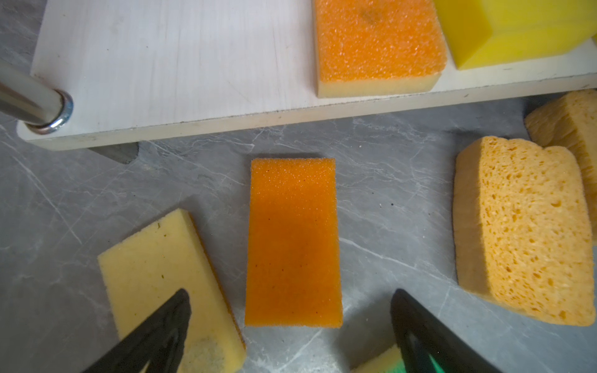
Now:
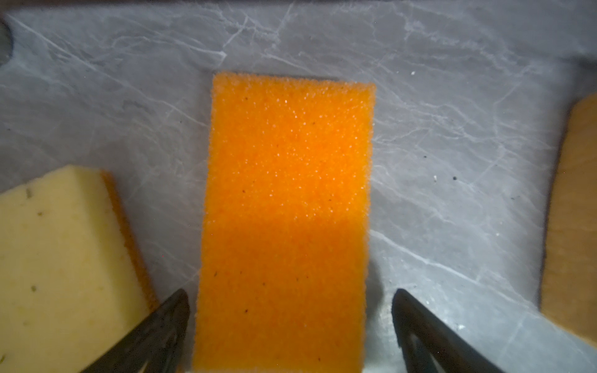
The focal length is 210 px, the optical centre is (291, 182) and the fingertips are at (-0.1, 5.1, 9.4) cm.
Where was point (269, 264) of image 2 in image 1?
[284, 258]
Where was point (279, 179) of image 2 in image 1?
[288, 211]
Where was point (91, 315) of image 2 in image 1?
[194, 288]
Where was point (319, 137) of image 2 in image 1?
[307, 187]
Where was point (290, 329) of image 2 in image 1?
[299, 295]
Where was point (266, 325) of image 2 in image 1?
[285, 293]
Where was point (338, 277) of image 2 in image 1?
[324, 263]
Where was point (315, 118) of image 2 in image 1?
[305, 177]
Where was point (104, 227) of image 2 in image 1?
[193, 243]
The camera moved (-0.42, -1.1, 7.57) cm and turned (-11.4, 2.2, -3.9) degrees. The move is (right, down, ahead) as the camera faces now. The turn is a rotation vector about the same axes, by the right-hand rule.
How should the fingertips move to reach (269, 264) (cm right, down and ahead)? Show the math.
In image 1: (284, 258)
Lens distortion: small
Corrected for the turn = (284, 258) rotated by (11.4, -2.2, 3.9) degrees = (273, 213)
Disparity in y = 213 - 264 = -51 px
Pixels from centre = 213 - 182 = 31 px
Depth = (focal length * move down - pixels from centre * move ahead) / disparity = (210 * (-1.1) - 31 * 7.57) / (-51) = (-231 - 234.67) / (-51) = -465.67 / (-51) = 9.1 cm
Right of the camera ≈ -1.0 cm
Down from the camera ≈ 3.3 cm
From the fingertips = (right, down, depth) - fingertips = (-1.0, 3.3, 9.1) - (-0.1, 5.1, 9.4) = (-0.9, -1.8, -0.3) cm
Is that point where the fingertips would close? maybe
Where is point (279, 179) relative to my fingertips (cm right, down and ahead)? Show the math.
In image 1: (288, 211)
Lens distortion: small, but non-square pixels can throw off triangulation
Depth by eye ≈ 8.6 cm
Right of the camera = (x - centre x) * depth / focal length = (279 - 291) * 8.6 / 210 = -0.5 cm
Down from the camera = (y - centre y) * depth / focal length = (179 - 182) * 8.6 / 210 = -0.1 cm
From the fingertips = (right, down, depth) - fingertips = (-0.5, -0.1, 8.6) - (-0.1, 5.1, 9.4) = (-0.4, -5.2, -0.8) cm
Is that point where the fingertips would close? no
